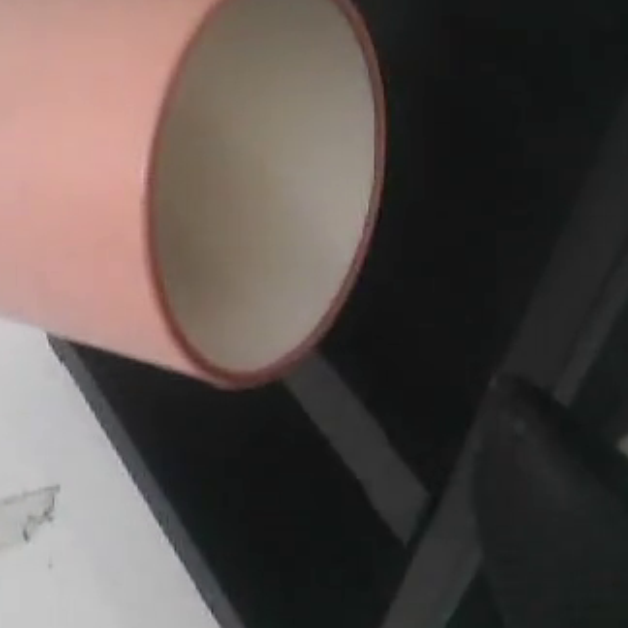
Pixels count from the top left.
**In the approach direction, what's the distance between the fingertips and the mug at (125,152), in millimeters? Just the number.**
53

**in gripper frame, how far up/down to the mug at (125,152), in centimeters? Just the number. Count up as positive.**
2.1

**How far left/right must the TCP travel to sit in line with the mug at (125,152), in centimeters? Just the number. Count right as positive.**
-1.7

